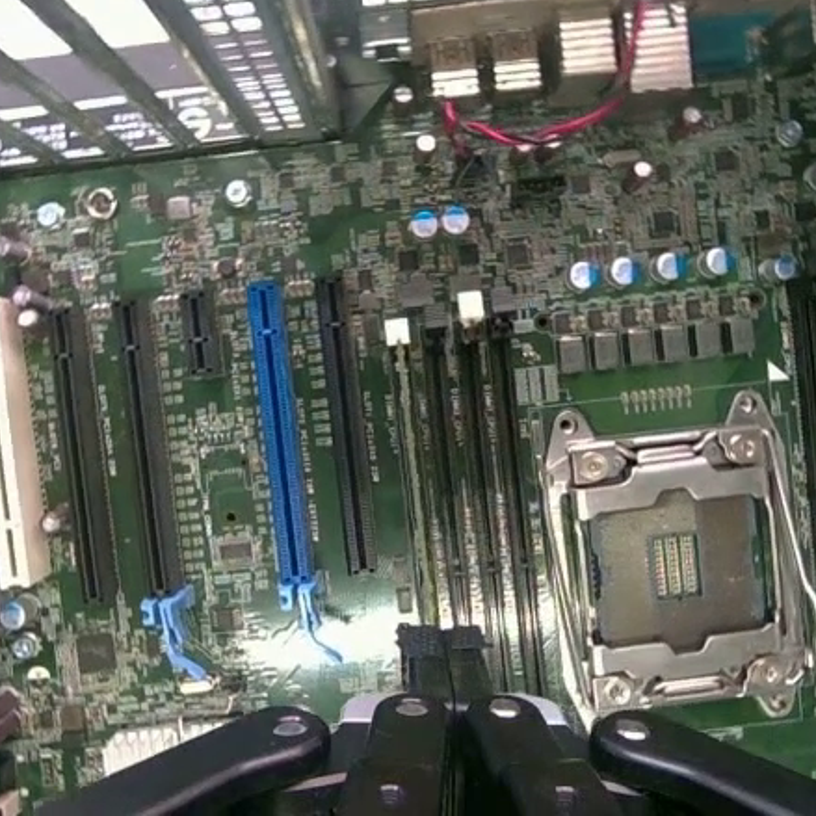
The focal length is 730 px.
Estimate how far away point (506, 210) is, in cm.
22.5
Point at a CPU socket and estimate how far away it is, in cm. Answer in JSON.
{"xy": [681, 582], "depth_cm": 22.5}
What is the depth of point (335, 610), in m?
0.227
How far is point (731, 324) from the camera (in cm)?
21.9
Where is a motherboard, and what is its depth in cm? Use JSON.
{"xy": [315, 398], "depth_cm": 22.6}
